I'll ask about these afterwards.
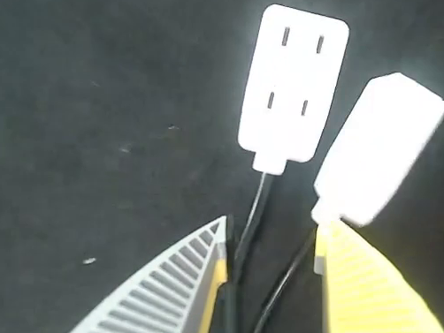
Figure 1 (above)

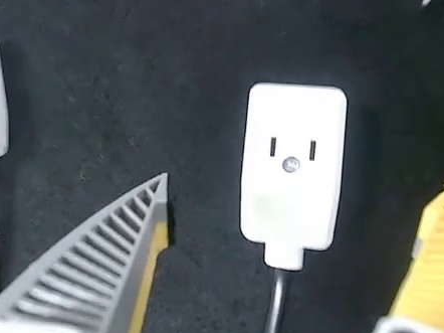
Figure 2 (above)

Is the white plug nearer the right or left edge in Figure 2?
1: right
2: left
1: right

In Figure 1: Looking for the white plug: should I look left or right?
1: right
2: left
1: right

